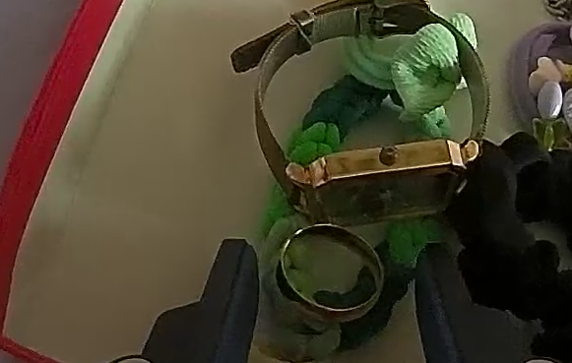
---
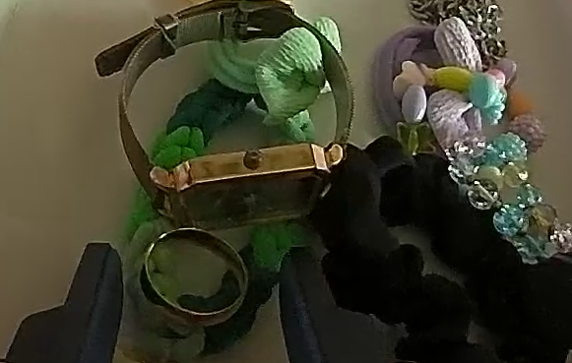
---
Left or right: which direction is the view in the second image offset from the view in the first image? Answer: right
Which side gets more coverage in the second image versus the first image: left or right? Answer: right
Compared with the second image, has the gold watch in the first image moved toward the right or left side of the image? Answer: right
